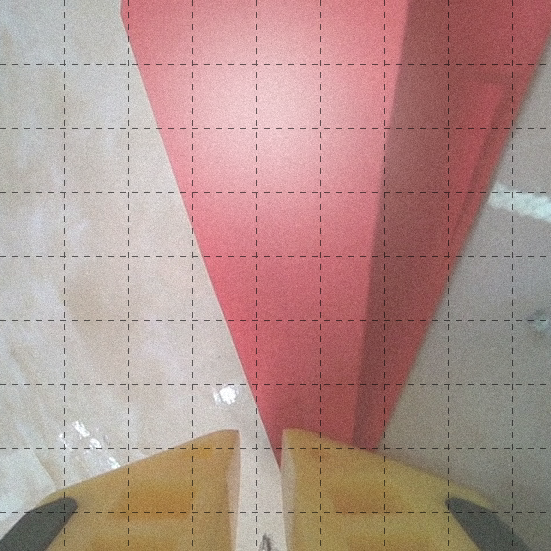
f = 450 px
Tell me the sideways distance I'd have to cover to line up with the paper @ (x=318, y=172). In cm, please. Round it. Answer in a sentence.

Laterally, the paper @ (x=318, y=172) lies away from the gripper tips by 1 centimetre to the right.

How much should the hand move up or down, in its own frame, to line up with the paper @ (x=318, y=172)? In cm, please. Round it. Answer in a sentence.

In end-effector coordinates, the vertical delta from the gripper's pointing axis to the paper @ (x=318, y=172) is 5 centimetres up.

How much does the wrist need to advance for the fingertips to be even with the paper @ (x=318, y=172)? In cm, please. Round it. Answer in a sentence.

Depth-wise, along the approach, the paper @ (x=318, y=172) lies in front of the fingers by 1 centimetre.

